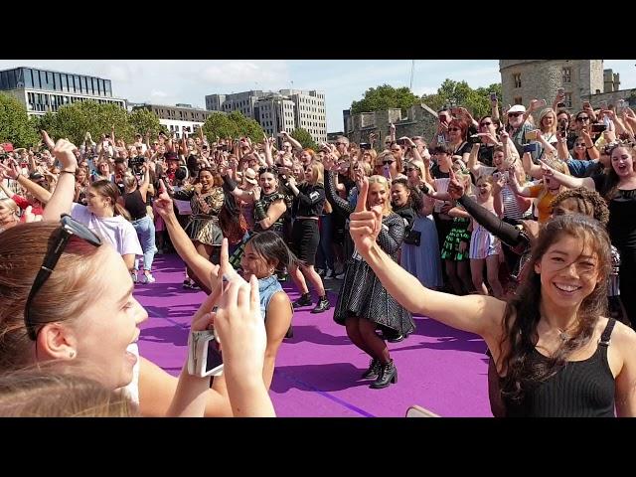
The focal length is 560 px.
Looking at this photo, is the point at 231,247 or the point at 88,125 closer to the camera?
the point at 231,247

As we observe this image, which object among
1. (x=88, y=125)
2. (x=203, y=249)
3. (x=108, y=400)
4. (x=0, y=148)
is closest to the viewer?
(x=108, y=400)

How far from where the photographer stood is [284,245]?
3.82 metres

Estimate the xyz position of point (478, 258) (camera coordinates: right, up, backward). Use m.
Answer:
(1.70, -0.22, -5.88)

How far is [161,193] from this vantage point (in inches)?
104

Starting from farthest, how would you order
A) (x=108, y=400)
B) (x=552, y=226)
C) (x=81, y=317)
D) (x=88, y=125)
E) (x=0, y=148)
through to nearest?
(x=88, y=125) → (x=0, y=148) → (x=552, y=226) → (x=81, y=317) → (x=108, y=400)

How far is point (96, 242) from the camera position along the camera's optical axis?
4.70 ft

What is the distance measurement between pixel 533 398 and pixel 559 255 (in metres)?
0.57

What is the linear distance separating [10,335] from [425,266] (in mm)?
5761

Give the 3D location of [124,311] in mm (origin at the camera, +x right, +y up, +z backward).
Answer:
(-512, -193, -1472)

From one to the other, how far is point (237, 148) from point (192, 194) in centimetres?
436

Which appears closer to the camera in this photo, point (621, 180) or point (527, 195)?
point (621, 180)

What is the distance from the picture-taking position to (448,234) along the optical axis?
6.48 meters

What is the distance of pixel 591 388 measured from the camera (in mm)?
1900

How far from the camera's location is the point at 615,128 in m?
7.46

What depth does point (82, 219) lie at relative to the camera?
575cm

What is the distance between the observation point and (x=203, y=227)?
6984 millimetres

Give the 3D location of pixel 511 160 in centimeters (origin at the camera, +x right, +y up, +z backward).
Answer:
(197, 80, -567)

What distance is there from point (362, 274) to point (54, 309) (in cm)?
333

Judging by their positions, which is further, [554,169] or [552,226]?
[554,169]

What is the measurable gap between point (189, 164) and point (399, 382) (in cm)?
662

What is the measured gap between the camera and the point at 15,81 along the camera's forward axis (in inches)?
2948

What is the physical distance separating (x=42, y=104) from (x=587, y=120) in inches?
3370
